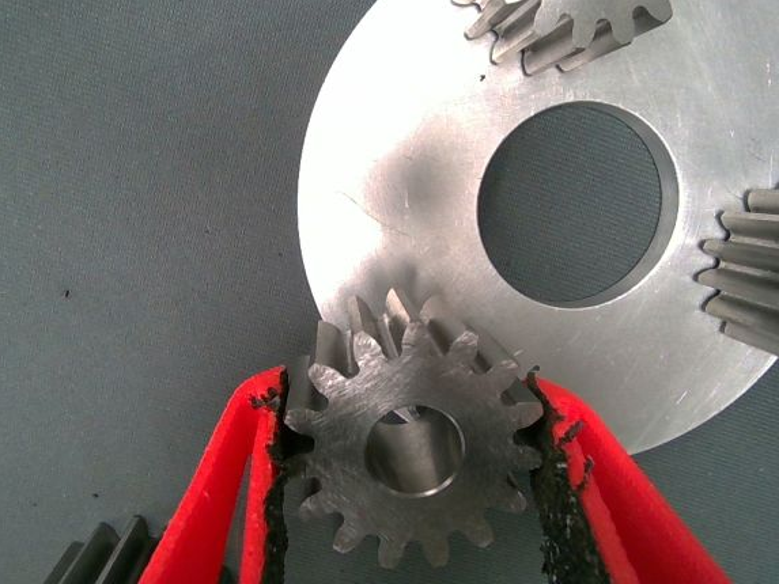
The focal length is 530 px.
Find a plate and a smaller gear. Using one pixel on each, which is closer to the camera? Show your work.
Plate: at (412, 217), depth ≈ 12.9 cm
Smaller gear: at (412, 454), depth ≈ 8.9 cm
Compare the depths: 8.9 < 12.9
Answer: smaller gear
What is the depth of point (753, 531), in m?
0.158
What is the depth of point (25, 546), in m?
0.148
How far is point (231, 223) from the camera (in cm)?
13.5
